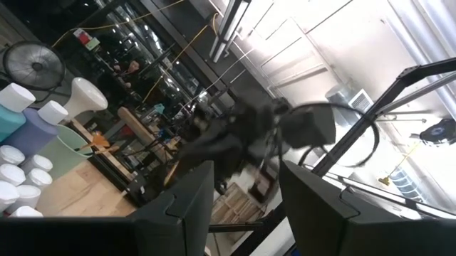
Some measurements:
<question>Is the teal tall bottle within a 74 cm straight-line reach from the fingertips of the gripper? True or false?</question>
<answer>True.</answer>
<question>Would moving right or moving left take the gripper toward the cap located at x=53, y=112?</question>
<answer>Left.</answer>
